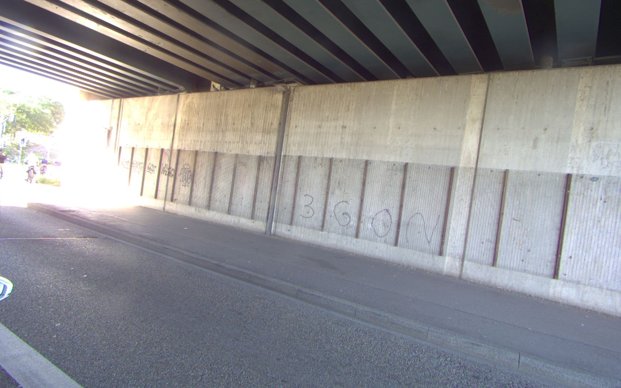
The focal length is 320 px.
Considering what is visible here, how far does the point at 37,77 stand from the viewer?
1507 cm

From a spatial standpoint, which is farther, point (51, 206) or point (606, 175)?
point (51, 206)

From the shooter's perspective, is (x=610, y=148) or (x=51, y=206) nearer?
(x=610, y=148)

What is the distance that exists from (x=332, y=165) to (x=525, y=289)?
17.2ft

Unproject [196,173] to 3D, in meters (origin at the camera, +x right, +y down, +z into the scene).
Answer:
(-4.31, -1.05, 11.88)

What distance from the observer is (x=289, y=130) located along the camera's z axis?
9.75 m

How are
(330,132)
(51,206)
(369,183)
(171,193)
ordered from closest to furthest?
(369,183) → (330,132) → (51,206) → (171,193)

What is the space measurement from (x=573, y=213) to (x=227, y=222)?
9.27 metres

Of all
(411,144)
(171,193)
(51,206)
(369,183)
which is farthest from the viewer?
(171,193)

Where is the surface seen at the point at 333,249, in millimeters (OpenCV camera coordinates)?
(593, 1225, 8766)

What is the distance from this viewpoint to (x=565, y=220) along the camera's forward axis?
6.19 m

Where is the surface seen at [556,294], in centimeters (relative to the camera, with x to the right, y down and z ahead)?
(478, 173, 623)

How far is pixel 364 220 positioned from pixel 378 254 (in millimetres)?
923

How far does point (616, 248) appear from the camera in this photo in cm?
584

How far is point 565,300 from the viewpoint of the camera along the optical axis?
6169 mm

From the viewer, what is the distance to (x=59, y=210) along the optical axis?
10.1 meters

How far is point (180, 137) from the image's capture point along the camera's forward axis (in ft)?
40.9

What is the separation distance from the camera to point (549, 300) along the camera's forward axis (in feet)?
20.5

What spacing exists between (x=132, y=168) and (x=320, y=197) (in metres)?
9.73

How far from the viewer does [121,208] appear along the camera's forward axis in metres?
12.4

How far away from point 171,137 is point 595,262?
13.4 meters

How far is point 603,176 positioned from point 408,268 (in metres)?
4.05

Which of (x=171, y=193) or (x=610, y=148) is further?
(x=171, y=193)
